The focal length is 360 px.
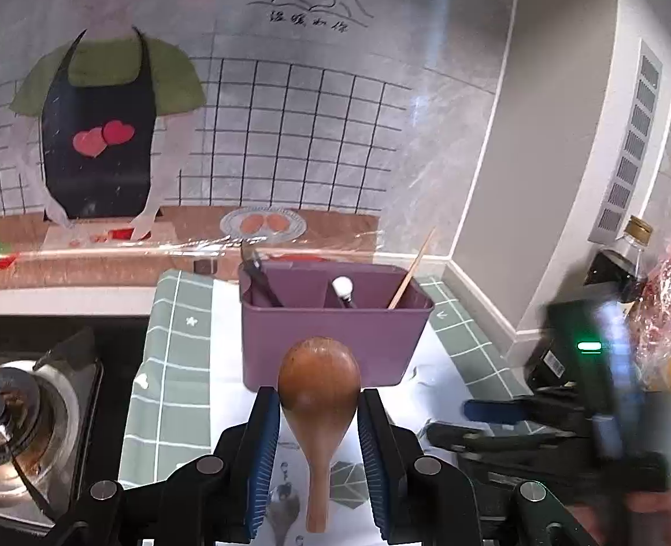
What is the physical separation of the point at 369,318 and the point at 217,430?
0.583 feet

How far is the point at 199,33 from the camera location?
32.5 centimetres

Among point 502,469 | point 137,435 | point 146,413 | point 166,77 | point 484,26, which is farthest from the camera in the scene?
point 484,26

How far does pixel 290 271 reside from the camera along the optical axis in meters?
0.370

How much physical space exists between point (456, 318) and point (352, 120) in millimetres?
313

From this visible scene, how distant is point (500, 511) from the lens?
59 millimetres

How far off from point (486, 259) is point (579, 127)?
0.249 metres

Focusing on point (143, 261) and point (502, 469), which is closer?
point (502, 469)

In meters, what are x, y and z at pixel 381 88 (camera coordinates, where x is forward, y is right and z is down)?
(0.421, 0.062, -0.244)

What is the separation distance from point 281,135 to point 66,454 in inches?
16.75

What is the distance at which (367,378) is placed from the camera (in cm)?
37.0

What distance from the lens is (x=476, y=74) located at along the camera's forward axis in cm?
43.6

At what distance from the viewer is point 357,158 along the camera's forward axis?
18.39 inches

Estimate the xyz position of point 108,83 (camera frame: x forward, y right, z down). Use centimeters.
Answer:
(32.1, -26.7, -23.8)

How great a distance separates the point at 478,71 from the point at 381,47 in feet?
0.510

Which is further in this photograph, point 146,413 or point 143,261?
point 143,261

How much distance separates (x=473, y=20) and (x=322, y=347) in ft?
1.688

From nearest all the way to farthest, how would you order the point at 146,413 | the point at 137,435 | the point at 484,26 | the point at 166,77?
the point at 137,435, the point at 146,413, the point at 166,77, the point at 484,26

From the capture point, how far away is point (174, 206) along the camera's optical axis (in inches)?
16.97

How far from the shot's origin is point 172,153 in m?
0.395

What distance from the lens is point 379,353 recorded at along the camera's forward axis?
13.97 inches

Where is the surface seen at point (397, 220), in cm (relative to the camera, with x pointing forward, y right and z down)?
(53.5, 9.4, -8.0)
